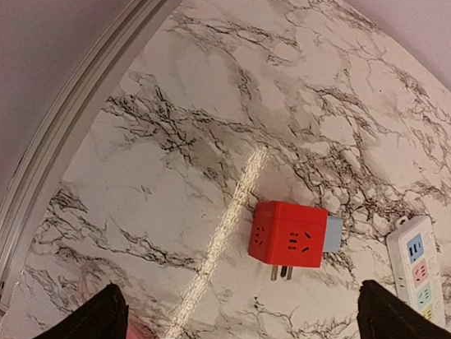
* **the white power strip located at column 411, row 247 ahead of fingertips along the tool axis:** 17.8 centimeters
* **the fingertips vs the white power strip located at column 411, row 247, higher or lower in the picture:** Lower
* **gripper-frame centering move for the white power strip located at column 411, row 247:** Right: 23.7 centimeters, down: 15.8 centimeters
